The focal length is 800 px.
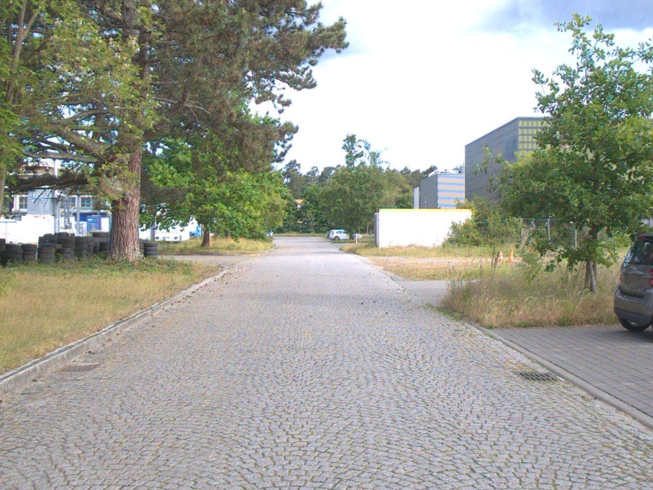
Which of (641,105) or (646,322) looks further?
(641,105)

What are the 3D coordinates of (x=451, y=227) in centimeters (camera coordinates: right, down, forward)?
(819, -111, 5266)

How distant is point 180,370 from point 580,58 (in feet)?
33.2

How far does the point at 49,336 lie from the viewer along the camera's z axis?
1067 cm

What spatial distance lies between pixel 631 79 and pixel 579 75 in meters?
0.98

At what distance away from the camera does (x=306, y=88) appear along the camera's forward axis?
29488mm

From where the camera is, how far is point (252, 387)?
26.2 ft

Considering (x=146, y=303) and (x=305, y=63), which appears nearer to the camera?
(x=146, y=303)

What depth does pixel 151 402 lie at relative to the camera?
740 cm

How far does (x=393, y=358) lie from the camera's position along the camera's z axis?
9958mm

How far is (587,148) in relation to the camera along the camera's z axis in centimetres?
1663

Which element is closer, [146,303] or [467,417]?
[467,417]

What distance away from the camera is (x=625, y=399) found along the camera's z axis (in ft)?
25.8

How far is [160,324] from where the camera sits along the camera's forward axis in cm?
1419

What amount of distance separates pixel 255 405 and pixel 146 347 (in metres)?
4.33

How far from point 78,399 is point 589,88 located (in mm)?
11630

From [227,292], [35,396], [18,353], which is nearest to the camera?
[35,396]

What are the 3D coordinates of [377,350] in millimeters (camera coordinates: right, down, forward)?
(671, 1326, 10660)

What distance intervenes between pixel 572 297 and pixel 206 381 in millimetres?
7998

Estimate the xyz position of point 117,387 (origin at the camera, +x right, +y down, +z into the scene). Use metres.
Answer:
(-2.13, 1.37, 8.27)

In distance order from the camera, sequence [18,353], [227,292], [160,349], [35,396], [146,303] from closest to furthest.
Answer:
[35,396] < [18,353] < [160,349] < [146,303] < [227,292]

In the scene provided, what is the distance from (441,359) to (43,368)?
470 cm

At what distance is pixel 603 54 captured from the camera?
48.6ft
